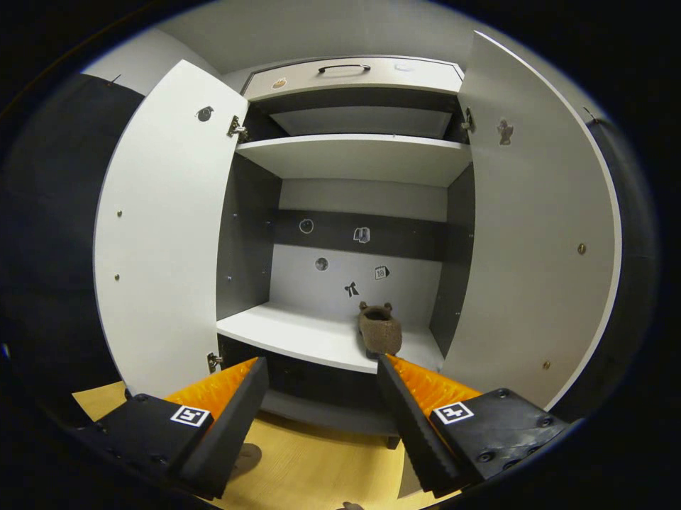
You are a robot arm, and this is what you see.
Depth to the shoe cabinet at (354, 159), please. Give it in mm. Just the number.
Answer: 482
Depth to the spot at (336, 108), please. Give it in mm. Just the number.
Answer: 475
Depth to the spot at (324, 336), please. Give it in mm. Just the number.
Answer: 471
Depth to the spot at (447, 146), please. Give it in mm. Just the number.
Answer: 339
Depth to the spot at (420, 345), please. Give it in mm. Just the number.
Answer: 457
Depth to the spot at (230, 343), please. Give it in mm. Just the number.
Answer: 469
